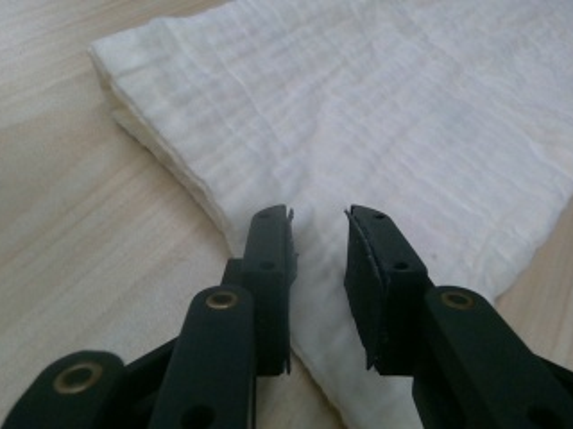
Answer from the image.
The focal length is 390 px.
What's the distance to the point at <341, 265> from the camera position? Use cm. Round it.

10 cm

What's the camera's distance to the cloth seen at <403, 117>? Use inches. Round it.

6 in

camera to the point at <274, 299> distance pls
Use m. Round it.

0.07 m

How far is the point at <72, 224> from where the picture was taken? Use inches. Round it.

4 in

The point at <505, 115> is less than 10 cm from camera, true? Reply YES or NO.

NO

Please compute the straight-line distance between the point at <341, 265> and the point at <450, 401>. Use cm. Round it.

4 cm

